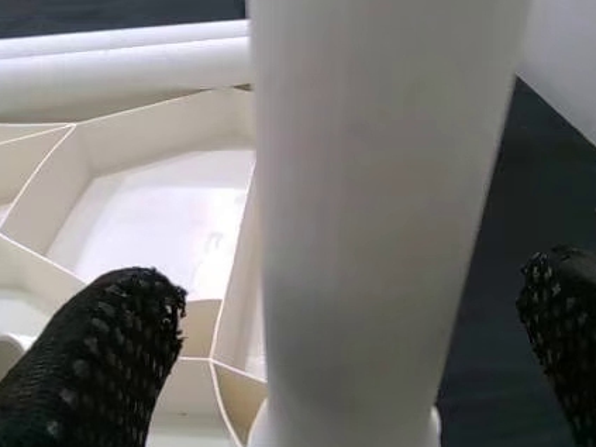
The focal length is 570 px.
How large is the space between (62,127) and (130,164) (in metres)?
0.036

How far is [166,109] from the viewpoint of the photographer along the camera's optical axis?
302 mm

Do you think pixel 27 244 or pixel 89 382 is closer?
pixel 89 382

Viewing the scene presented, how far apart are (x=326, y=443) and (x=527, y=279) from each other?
0.045m

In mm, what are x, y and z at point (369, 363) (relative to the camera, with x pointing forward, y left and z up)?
(83, -11, -21)

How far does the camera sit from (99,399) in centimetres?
6.9

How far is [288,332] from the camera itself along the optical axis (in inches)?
3.39

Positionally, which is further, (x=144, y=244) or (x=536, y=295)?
(x=144, y=244)

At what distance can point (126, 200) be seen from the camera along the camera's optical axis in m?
0.276

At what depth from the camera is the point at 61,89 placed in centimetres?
30.8

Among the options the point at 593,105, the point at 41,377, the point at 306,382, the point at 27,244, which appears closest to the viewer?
the point at 41,377

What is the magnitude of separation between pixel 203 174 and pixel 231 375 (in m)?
0.151

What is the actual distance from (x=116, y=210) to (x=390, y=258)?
0.220 meters

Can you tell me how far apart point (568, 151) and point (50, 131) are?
0.273 metres

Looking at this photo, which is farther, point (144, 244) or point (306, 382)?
point (144, 244)

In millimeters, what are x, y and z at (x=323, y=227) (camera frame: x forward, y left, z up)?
(72, -3, -1)

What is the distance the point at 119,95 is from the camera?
30.6 centimetres

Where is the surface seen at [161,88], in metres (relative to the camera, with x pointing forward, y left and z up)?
(0.306, 0.072, 0.071)

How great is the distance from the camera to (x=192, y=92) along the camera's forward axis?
0.308 metres

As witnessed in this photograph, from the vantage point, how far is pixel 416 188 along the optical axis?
0.068 metres

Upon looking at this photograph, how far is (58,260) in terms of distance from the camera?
0.795 ft

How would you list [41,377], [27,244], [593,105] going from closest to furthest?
[41,377] → [27,244] → [593,105]
